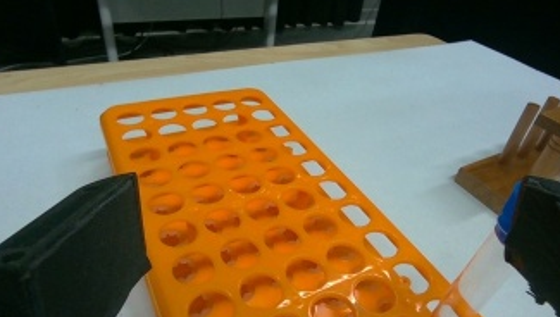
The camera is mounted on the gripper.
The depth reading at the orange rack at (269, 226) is 18.9 cm.
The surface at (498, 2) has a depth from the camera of 111.3 cm.
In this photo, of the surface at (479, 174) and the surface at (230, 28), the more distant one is the surface at (230, 28).
